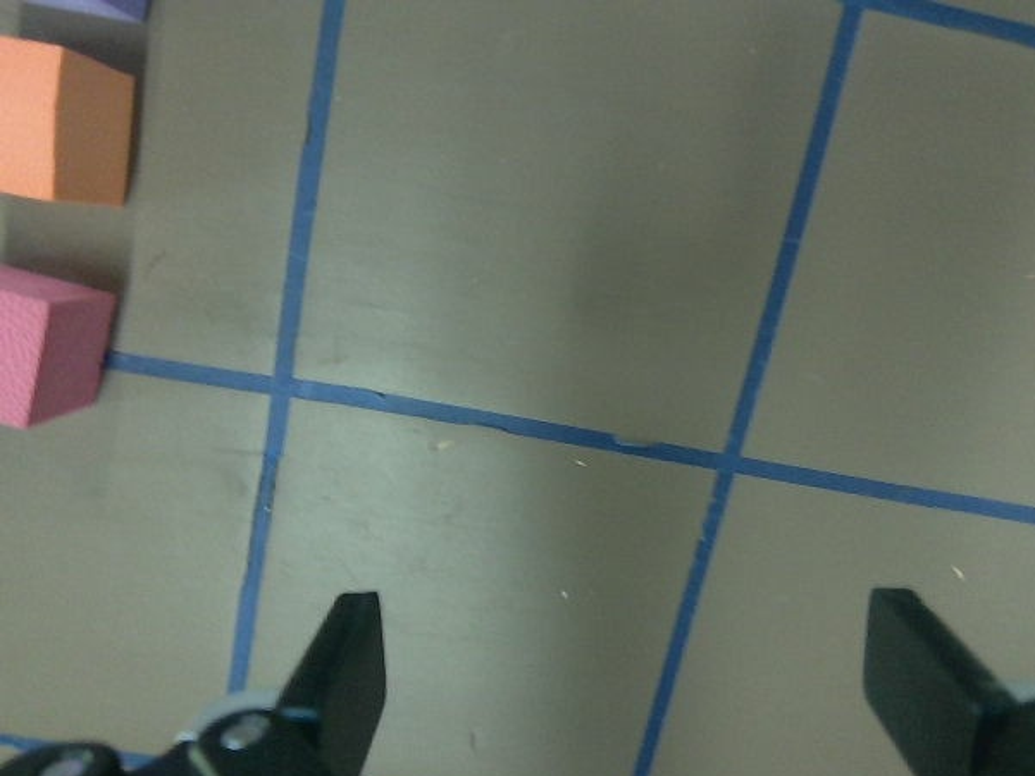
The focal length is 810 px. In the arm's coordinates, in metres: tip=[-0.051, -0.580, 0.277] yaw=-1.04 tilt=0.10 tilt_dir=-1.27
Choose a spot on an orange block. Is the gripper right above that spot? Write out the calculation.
Orange block: at (66, 107)
Spot straight below the gripper: (547, 368)
Error right in the picture ≈ -0.200 m
Error up in the picture ≈ 0.125 m
Picture right, in the arm's axes = (cos(yaw), sin(yaw)) = (cos(-1.04), sin(-1.04)) = (0.506, -0.862)
Picture up, in the arm's axes = (-sin(yaw), cos(yaw)) = (0.862, 0.506)
Move = error right · picture right + error up · picture up = -0.200 · (0.506, -0.862) + 0.125 · (0.862, 0.506) = (0.007, 0.236) m
Target = tip + move = (-0.051, -0.580) + (0.007, 0.236) = (-0.044, -0.344) m
Length of the move = √(0.007² + 0.236²) = 0.236 m
Lined up (within 0.02 m)? 0.236 ≥ 0.02, so no
